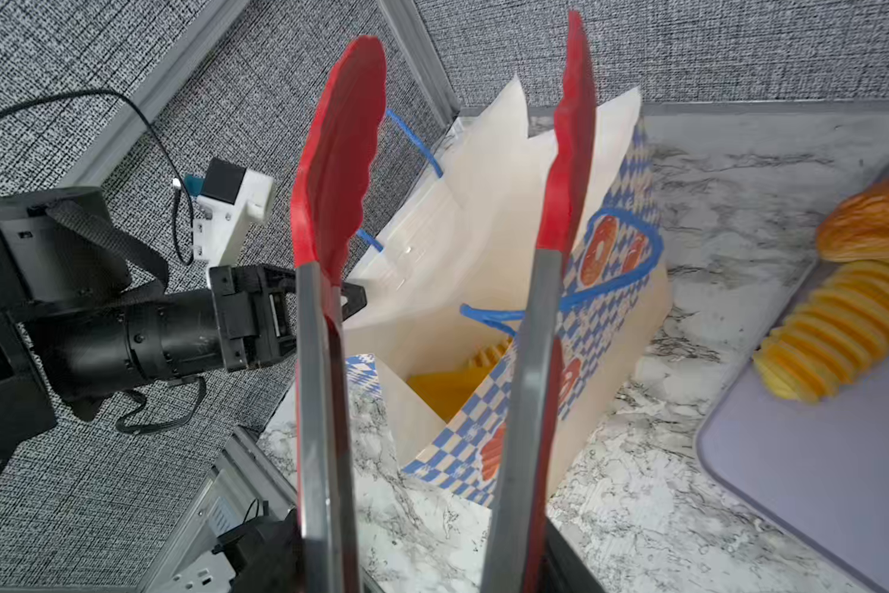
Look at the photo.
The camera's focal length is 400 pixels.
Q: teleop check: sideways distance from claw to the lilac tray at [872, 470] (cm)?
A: For the lilac tray: 36.5 centimetres right.
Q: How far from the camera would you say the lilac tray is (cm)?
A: That's 32.3 centimetres.
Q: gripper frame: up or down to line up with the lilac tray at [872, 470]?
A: It's down in the gripper's frame.
